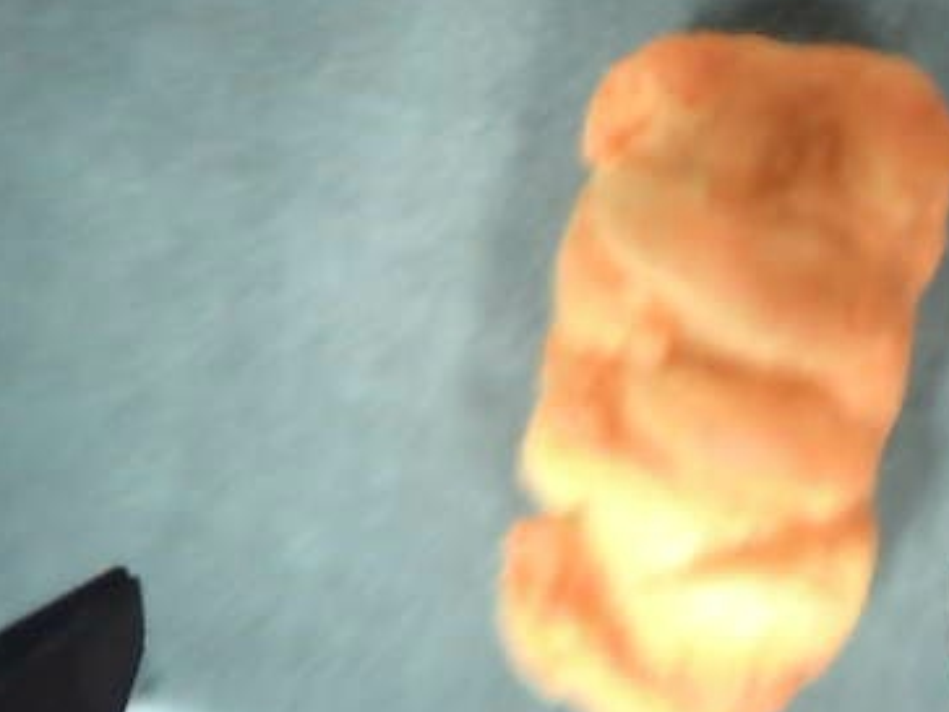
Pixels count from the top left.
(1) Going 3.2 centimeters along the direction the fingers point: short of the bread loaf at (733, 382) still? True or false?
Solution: true
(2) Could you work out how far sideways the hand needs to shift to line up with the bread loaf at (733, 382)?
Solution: 2.5 centimeters right
